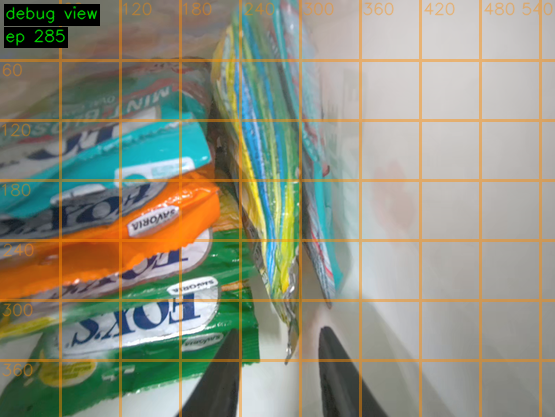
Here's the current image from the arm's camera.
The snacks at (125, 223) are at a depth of 4.4 in.
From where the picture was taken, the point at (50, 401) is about 4.9 in away.
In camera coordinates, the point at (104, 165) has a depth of 3.8 in.
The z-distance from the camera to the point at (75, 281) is 4.0 in.
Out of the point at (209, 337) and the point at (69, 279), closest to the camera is the point at (69, 279).
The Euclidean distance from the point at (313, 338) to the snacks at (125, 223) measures 4.7 in.
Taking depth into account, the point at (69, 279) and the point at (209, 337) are 3.0 in apart.
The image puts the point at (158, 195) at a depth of 4.6 in.
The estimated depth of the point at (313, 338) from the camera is 5.5 in.
